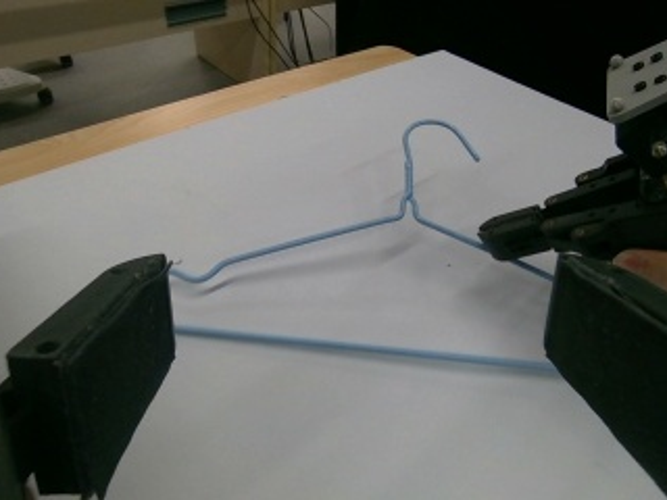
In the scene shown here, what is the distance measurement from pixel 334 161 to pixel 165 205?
0.16 meters

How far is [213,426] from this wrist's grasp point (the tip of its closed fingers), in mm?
163

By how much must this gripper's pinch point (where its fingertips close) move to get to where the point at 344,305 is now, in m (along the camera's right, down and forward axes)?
(0.003, 0.029, 0.188)

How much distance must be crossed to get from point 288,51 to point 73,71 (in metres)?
0.89

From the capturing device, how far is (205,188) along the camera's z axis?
378 mm

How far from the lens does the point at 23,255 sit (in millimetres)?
309

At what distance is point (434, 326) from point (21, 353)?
0.858 feet

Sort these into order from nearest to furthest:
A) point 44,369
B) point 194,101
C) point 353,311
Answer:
1. point 44,369
2. point 353,311
3. point 194,101

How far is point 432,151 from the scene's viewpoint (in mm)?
449

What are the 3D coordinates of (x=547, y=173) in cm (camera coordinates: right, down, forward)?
(20.1, -7.2, 43.4)

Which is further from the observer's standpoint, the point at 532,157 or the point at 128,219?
the point at 532,157

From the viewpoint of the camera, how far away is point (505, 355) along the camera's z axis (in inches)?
11.15

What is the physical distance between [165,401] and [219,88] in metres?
1.72

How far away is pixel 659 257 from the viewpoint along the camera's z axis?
22.6 centimetres

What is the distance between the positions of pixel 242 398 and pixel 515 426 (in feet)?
0.49

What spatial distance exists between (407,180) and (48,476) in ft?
1.22

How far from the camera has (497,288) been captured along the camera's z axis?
1.059ft

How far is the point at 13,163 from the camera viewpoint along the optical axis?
16.17 inches

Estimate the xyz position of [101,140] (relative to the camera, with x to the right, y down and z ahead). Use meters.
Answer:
(-0.237, -0.112, 0.449)

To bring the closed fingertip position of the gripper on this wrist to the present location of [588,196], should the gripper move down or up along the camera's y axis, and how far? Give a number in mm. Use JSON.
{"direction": "up", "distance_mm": 39}

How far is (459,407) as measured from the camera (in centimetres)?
25.6

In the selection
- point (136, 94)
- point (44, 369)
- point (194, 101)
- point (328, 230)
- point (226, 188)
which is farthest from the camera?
point (136, 94)

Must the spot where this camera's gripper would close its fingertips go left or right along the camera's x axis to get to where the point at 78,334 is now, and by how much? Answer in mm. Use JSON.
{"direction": "left", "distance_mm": 42}

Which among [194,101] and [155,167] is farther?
[194,101]

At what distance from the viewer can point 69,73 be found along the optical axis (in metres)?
1.76

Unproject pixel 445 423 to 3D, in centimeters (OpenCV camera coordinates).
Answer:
(6.0, 9.4, 24.7)
